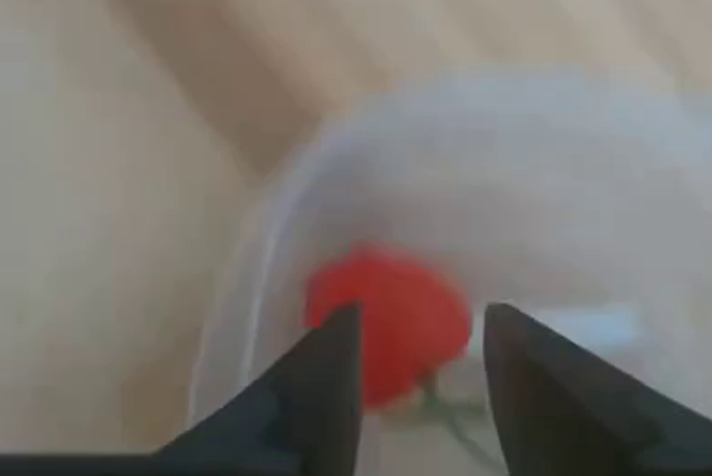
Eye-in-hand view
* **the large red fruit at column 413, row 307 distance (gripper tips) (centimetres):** 5
